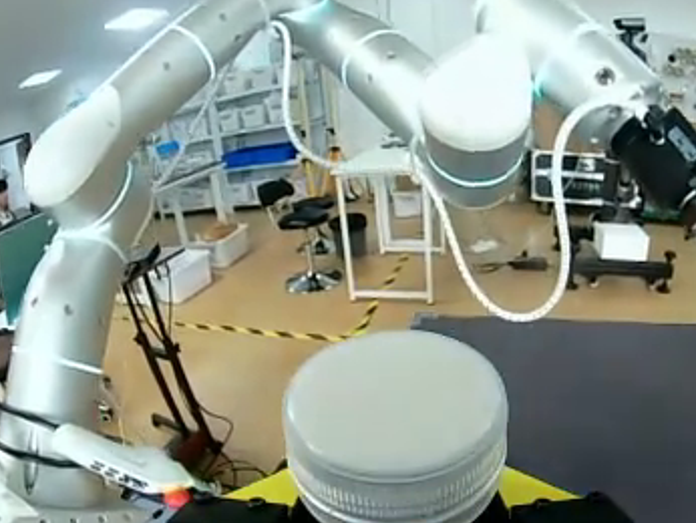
**The point at (427, 290) or the point at (254, 435), farther from camera?**
The point at (427, 290) is further.

**Looking at this photo, would you say the point at (530, 342) is nearer to the camera than the point at (336, 272)?**
Yep.

**distance camera the point at (200, 21)**
It's roughly 1.4 feet from the lens.

**How far away does the point at (534, 336) sit from the point where this was shot?**
Close to 1.7 feet.

**i need the depth for the point at (198, 300)**
Approximately 8.7 feet.

**Estimate the distance that separates the point at (198, 300) and the point at (534, 336).**
They're about 8.0 feet apart.

